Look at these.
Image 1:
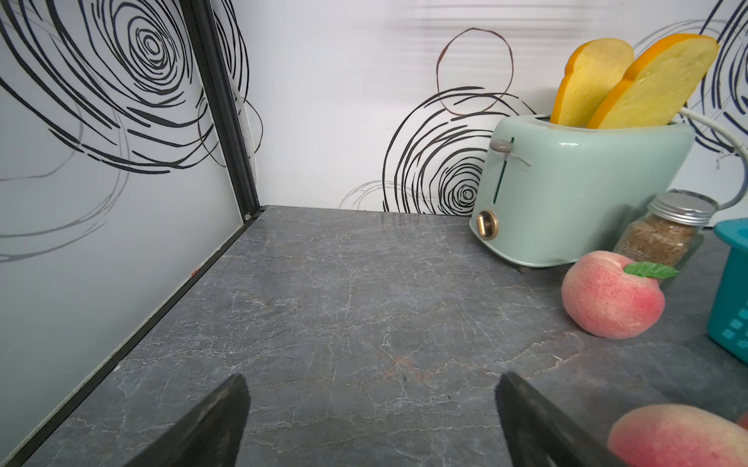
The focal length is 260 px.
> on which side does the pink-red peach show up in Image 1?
right
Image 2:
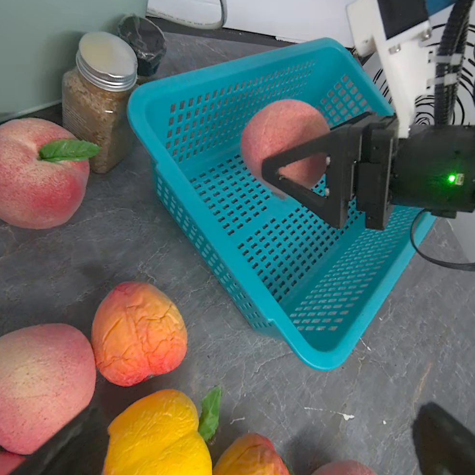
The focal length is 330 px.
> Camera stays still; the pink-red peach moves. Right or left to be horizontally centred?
right
